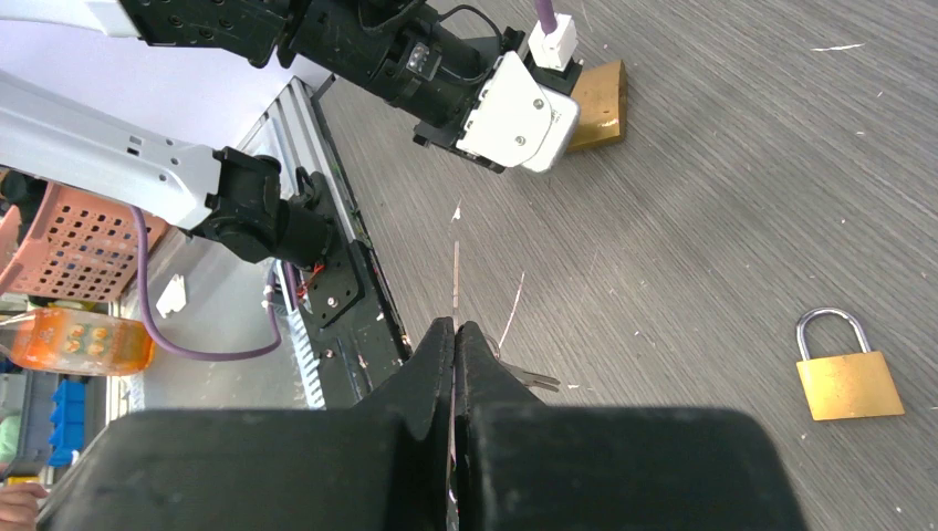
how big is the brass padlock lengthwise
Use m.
Roughly 0.058m.
